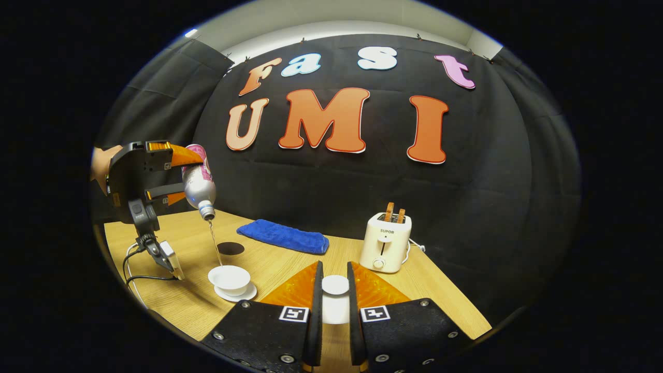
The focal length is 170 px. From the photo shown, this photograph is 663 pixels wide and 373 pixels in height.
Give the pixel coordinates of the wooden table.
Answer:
(442,302)

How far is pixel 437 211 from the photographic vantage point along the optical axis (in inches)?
19.32

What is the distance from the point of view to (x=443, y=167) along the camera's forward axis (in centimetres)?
45.6

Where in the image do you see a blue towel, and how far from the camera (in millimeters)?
[284,237], 551 millimeters

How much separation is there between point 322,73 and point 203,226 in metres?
0.905

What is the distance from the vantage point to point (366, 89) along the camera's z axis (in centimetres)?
50.6

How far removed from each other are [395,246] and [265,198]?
1.843ft

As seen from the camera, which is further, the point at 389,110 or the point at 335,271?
the point at 389,110

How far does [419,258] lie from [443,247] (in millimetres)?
151

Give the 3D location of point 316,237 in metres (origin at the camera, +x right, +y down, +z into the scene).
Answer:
(-0.061, 0.194, 0.580)

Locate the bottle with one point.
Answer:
[199,182]

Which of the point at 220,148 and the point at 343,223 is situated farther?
the point at 220,148

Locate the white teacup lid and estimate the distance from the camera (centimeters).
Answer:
[335, 286], 10.6 centimeters

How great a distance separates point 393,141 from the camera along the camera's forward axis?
0.501 m

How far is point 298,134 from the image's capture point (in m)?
0.601

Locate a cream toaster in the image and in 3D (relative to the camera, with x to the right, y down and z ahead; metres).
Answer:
[385, 243], at (0.124, 0.146, 0.363)

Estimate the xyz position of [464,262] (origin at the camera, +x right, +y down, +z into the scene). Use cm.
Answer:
(53.3, 33.6, 44.8)

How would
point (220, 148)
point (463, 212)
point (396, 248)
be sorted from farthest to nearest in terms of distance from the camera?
point (220, 148) → point (463, 212) → point (396, 248)

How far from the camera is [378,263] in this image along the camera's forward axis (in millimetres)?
363

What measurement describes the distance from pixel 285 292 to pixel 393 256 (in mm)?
338

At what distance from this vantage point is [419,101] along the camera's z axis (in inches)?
17.55

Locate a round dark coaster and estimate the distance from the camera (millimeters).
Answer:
(231,249), 407 millimeters

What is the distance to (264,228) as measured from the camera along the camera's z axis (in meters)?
0.614
